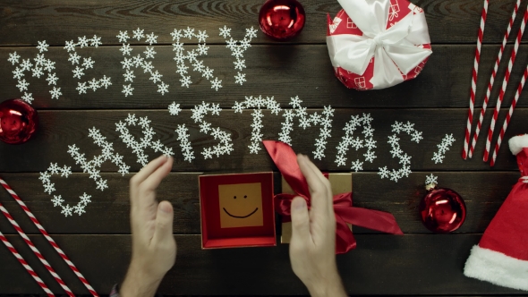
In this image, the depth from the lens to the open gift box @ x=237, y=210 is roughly 69.9 centimeters.
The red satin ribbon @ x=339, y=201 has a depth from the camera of 70.0 centimeters.
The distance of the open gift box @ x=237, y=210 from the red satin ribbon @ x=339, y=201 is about 13.4 centimeters.
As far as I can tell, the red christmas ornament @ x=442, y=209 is 69.6 centimeters from the camera.
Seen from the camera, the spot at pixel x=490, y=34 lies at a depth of 71.6 centimeters.
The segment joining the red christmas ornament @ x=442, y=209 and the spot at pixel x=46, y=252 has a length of 54.3 centimeters.
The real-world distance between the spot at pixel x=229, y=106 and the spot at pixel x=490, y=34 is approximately 36.3 centimeters.
